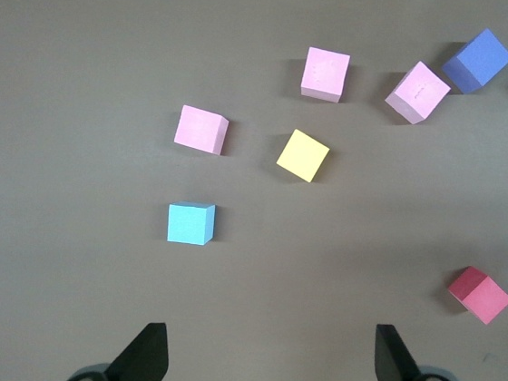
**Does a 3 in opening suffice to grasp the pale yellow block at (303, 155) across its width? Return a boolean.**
true

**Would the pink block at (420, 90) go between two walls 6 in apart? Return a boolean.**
true

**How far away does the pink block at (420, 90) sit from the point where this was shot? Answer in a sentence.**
The camera sees the pink block at (420, 90) at a depth of 20.9 in.

